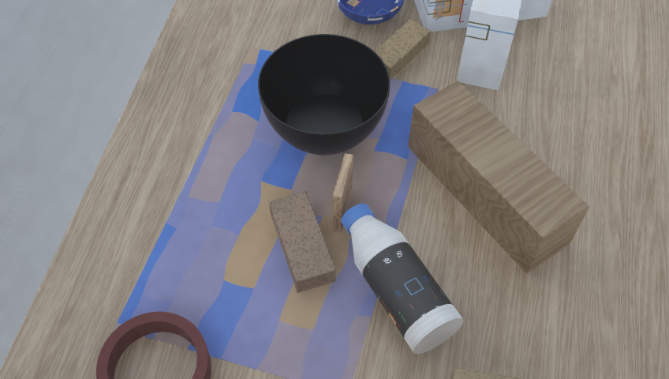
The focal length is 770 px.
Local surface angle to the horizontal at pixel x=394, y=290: 40°
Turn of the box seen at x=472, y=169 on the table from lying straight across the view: 55°
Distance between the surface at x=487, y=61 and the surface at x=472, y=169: 16.3 centimetres
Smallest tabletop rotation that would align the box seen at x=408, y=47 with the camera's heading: 40°
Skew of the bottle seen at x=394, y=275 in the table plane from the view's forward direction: 30°
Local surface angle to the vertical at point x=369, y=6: 90°
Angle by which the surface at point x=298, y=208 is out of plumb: 90°
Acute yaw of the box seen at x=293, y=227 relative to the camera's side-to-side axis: 71°
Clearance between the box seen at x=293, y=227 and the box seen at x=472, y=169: 12.7 centimetres
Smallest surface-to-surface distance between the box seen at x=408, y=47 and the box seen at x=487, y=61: 4.1 centimetres
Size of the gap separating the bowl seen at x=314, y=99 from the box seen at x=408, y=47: 4.0 centimetres
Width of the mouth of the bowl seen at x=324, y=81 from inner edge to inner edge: 12.9 centimetres
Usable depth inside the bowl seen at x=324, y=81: 6.6 centimetres
